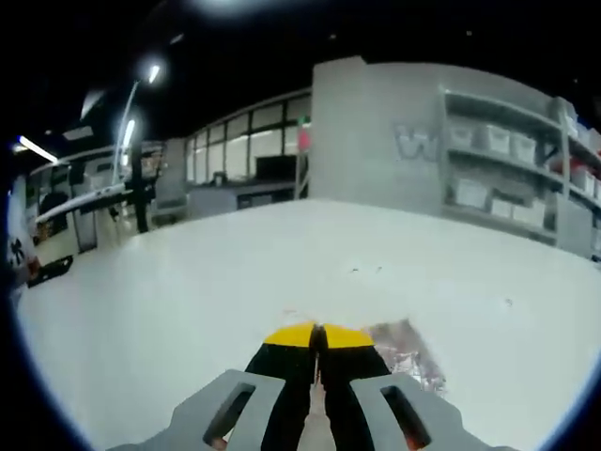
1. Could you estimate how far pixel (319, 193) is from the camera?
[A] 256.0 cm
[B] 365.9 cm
A
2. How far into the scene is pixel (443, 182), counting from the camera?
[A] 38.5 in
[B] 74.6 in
B
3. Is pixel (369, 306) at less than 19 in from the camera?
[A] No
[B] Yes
B
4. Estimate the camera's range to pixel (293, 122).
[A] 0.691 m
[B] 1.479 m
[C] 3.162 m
C
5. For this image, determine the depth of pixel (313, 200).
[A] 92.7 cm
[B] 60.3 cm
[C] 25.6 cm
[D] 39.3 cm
A
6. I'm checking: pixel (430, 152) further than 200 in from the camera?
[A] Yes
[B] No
B
